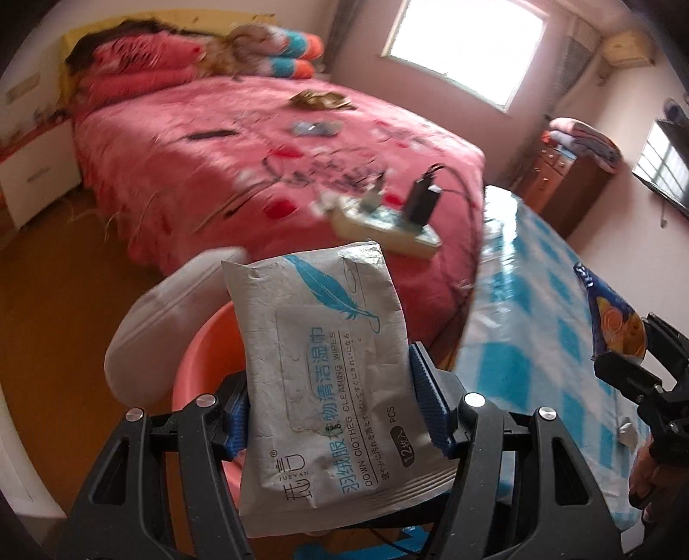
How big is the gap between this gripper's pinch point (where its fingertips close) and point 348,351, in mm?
24

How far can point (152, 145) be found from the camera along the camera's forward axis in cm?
45.8

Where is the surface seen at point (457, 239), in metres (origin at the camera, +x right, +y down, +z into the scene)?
(0.223, -0.081, 0.468)

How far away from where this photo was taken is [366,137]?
75.2 centimetres

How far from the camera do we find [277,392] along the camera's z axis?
0.287 feet

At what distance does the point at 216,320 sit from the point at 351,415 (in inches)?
6.21

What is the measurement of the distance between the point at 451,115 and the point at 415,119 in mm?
1171

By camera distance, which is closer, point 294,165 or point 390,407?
point 390,407

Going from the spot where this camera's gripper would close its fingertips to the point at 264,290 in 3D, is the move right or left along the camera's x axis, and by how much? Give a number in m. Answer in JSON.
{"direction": "left", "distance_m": 0.030}

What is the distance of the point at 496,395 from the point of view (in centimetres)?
14.9

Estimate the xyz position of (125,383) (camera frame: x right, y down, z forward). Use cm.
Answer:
(-23.4, 11.0, 19.9)

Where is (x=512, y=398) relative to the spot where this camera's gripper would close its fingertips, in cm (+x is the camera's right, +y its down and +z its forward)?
(12.4, 4.9, 1.7)

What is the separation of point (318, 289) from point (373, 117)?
1.16m

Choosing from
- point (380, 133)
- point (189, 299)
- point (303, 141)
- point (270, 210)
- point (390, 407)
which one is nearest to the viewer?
point (390, 407)

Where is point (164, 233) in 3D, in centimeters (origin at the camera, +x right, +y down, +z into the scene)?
(-37.8, -10.4, 46.9)

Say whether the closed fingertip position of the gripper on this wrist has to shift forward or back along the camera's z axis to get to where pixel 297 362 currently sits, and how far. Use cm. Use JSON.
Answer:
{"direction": "back", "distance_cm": 3.4}

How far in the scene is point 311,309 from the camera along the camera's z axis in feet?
0.36

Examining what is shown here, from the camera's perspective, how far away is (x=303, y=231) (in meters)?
0.36

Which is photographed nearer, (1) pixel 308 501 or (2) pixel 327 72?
(1) pixel 308 501

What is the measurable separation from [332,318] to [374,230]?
25.7cm

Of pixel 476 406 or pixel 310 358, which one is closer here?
pixel 476 406

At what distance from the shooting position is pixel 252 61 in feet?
4.03

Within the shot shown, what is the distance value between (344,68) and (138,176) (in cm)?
279.7

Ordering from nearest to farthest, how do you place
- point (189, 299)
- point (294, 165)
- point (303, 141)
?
1. point (189, 299)
2. point (294, 165)
3. point (303, 141)

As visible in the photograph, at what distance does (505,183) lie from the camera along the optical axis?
2170mm

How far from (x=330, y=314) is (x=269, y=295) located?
0.03m

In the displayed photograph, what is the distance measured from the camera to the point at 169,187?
418 millimetres
